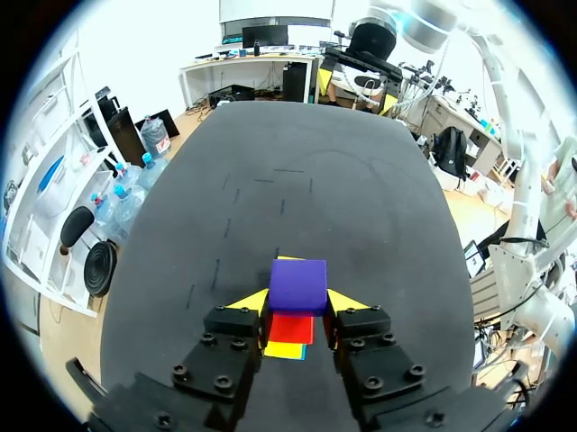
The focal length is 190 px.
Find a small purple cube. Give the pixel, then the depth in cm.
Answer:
(297,284), 10.0 cm

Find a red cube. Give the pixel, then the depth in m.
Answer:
(290,328), 0.131 m

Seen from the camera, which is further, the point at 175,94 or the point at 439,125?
the point at 175,94

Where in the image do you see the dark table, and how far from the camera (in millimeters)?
(297, 180), 354 millimeters

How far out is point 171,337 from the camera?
0.18 metres

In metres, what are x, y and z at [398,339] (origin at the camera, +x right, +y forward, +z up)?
(0.145, 0.203, -0.171)

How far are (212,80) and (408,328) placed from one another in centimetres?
356.8

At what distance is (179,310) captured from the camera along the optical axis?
0.21 metres

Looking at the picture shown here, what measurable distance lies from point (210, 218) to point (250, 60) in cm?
229.1

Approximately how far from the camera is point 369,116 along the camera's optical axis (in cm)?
55.2

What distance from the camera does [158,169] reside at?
0.90 meters

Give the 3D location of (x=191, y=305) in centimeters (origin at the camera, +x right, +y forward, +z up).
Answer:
(-14.8, 21.7, -12.0)

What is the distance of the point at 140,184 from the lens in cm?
85.3

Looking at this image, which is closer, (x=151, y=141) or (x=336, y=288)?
(x=336, y=288)

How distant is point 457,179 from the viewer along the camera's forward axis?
134.0 centimetres

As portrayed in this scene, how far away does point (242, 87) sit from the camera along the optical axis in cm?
210.4

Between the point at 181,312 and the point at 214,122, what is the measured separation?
51.3 centimetres

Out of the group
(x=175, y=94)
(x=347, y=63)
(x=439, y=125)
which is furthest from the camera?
(x=175, y=94)

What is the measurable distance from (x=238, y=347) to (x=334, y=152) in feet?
1.39

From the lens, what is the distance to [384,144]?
0.46 meters
